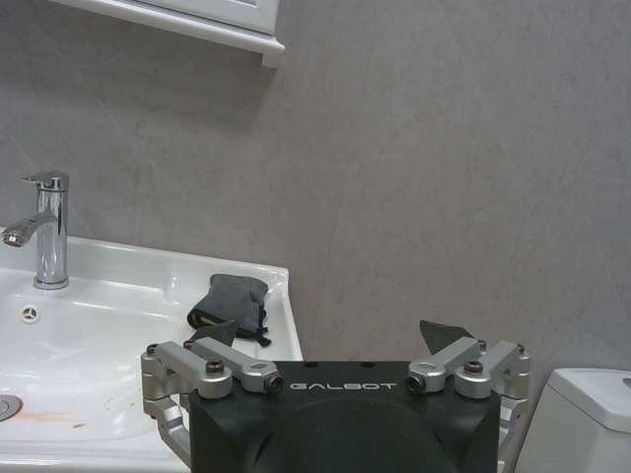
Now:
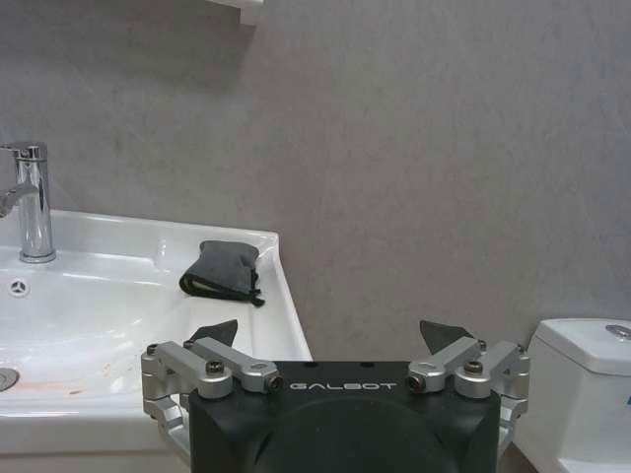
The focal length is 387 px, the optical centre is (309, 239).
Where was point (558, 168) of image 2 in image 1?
[574, 215]
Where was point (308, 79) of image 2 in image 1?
[325, 120]
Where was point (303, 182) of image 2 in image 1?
[315, 219]
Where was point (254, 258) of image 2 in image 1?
[263, 294]
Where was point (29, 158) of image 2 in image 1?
[51, 188]
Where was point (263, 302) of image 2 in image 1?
[270, 341]
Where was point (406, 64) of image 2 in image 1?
[423, 108]
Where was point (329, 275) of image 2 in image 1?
[338, 312]
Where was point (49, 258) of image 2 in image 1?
[62, 285]
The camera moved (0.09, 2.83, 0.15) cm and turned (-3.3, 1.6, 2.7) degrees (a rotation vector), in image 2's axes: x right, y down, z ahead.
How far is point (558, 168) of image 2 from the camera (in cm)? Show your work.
In image 1: (574, 215)
Lens distortion: small
With the camera's turn undone = (574, 215) rotated by (3.3, -1.6, -2.7) degrees = (558, 181)
Disparity in y = 181 - 168 = 13 px
Pixels from centre = 181 - 239 = -58 px
Depth = (focal length · move down - pixels from centre · move ahead) / disparity = (387 · 2.83 - (-58) · 0.15) / 13 = (1095.21 - (-8.7)) / 13 = 1103.91 / 13 = 84.9 cm
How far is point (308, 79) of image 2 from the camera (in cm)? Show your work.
In image 1: (325, 120)
Lens distortion: small
With the camera's turn undone = (325, 120) rotated by (3.3, -1.6, -2.7) degrees = (308, 95)
Disparity in y = 95 - 79 = 16 px
Pixels from centre = 95 - 239 = -144 px
Depth = (focal length · move down - pixels from centre · move ahead) / disparity = (387 · 2.83 - (-144) · 0.15) / 16 = (1095.21 - (-21.6)) / 16 = 1116.81 / 16 = 69.8 cm
